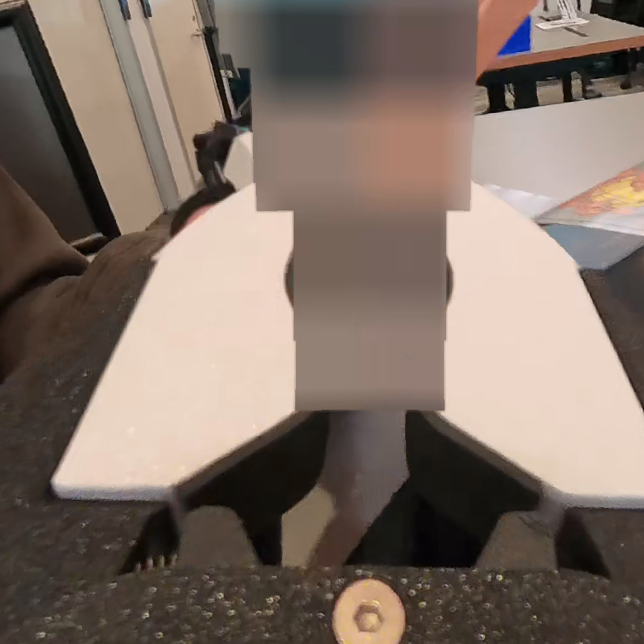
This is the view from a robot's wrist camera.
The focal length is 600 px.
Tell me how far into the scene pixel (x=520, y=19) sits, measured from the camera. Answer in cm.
The depth is 19.6 centimeters.
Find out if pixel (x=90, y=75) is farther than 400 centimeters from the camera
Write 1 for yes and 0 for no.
0
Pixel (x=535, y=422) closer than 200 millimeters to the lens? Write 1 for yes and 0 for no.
1
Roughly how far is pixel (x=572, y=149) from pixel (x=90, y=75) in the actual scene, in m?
Best guess: 2.837 meters.
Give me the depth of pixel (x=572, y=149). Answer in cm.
The depth is 51.7 centimeters.
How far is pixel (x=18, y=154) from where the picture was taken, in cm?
I'd estimate 69.6 centimeters.
